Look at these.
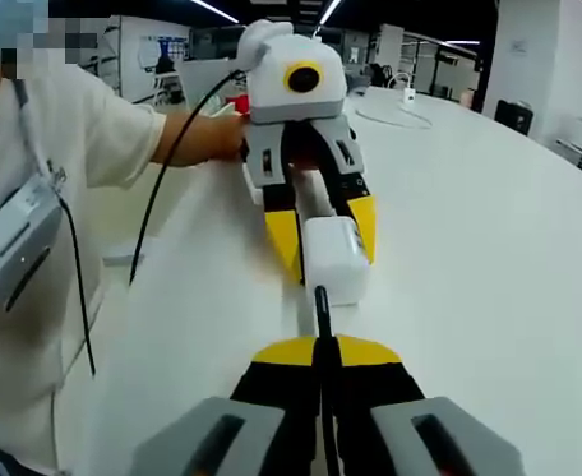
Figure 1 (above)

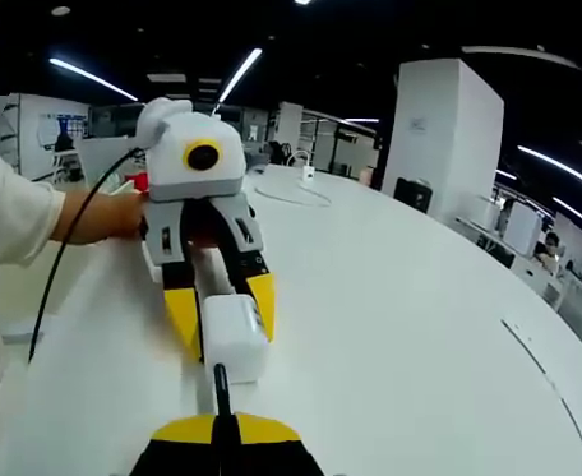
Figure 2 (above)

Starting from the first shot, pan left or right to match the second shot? right
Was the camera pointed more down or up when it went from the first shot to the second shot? up
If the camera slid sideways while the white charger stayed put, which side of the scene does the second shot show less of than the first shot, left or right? left
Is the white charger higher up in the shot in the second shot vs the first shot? no
